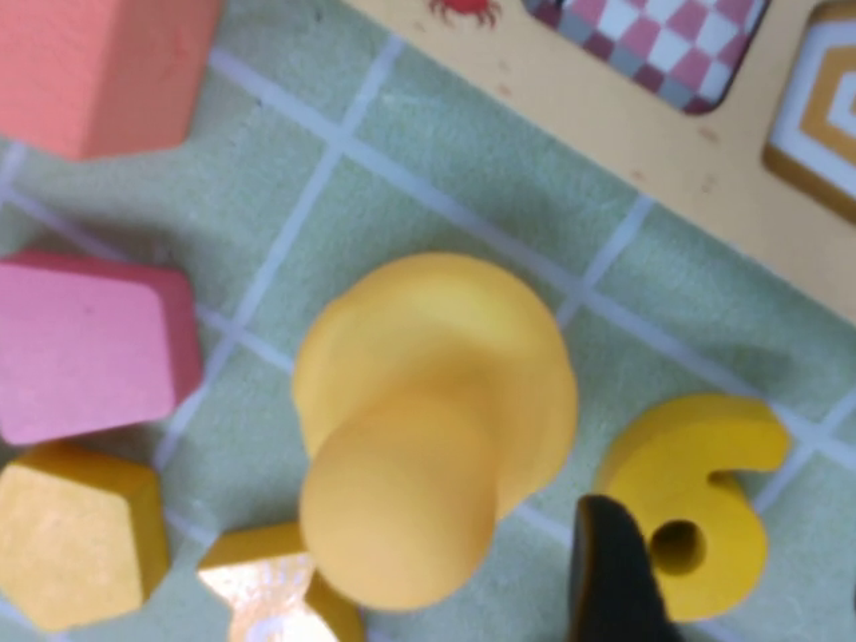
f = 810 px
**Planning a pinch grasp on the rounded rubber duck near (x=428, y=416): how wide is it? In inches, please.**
1.9

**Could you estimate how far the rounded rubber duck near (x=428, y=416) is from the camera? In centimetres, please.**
12.0

